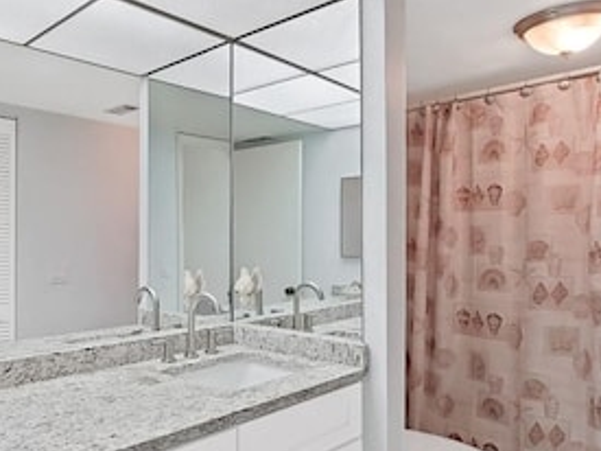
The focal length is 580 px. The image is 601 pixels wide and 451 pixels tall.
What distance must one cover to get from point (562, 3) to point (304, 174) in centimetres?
100

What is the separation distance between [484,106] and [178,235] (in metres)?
1.65

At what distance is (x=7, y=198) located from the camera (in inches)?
58.5

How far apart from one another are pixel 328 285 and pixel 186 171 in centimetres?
69

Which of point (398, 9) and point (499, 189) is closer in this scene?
point (398, 9)

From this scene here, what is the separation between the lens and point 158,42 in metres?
1.99

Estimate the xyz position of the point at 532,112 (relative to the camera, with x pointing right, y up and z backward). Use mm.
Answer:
(960, 491, -2878)

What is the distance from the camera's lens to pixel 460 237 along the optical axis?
119 inches

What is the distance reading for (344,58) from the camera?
2120 millimetres

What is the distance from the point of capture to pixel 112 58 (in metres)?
1.95

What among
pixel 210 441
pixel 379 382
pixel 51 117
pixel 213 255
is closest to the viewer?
pixel 210 441

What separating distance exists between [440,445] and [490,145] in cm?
137

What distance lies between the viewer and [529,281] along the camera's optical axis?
9.33 feet

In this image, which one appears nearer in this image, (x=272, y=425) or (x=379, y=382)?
(x=272, y=425)

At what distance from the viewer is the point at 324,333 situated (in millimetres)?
2122

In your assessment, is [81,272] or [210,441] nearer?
[210,441]

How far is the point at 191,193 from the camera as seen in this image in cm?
221

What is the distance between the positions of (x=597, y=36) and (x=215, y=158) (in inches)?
54.3

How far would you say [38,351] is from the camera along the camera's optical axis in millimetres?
1559

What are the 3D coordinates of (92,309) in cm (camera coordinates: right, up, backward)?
(-68, -27, -176)

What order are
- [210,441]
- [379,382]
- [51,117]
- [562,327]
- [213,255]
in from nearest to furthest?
[210,441] → [51,117] → [379,382] → [213,255] → [562,327]

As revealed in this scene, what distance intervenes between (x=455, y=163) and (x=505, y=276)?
22.9 inches

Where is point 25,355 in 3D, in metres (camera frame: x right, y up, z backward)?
(-0.79, -0.37, -1.51)
